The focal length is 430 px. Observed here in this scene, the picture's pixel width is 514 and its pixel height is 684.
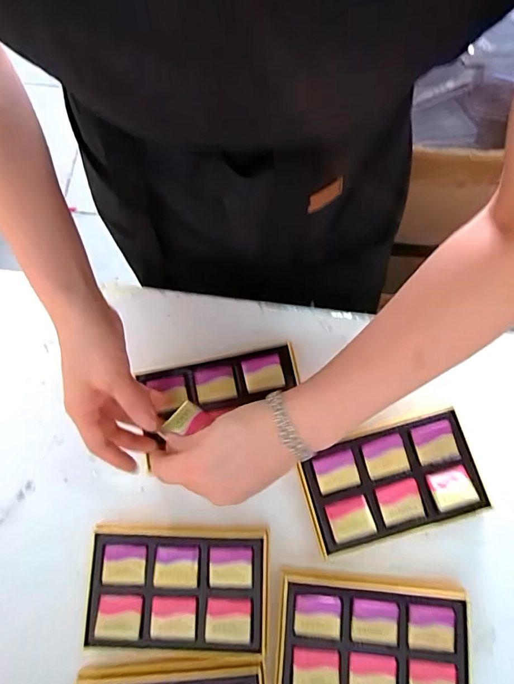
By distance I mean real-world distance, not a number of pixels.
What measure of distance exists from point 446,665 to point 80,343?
40.9 cm

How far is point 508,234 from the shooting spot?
0.834 ft

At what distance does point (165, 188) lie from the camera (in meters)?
0.377

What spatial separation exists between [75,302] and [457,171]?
1.757 ft

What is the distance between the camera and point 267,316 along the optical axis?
48.4 centimetres

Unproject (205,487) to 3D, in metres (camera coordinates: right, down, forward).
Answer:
(-0.036, 0.102, 0.304)

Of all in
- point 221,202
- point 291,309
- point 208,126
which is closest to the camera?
point 208,126

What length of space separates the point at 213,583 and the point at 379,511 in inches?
6.53

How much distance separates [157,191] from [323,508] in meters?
0.327

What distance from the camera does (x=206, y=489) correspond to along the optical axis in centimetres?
30.5

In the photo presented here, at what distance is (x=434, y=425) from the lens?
421mm

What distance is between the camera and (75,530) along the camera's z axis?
17.30 inches

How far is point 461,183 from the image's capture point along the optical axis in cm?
59.8

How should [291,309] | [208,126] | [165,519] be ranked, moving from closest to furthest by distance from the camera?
1. [208,126]
2. [165,519]
3. [291,309]

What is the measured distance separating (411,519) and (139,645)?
0.884 feet

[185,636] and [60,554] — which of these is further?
[60,554]

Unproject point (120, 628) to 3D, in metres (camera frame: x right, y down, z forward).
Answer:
(-0.123, 0.258, 0.390)

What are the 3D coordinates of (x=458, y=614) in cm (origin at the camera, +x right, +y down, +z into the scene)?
(17.8, 24.1, 38.3)

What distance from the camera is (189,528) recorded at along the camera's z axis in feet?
1.383

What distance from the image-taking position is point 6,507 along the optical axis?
0.446 m

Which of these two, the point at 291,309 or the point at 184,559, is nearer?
the point at 184,559

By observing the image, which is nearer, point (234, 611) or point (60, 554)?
point (234, 611)

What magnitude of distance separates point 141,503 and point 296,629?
18.6cm
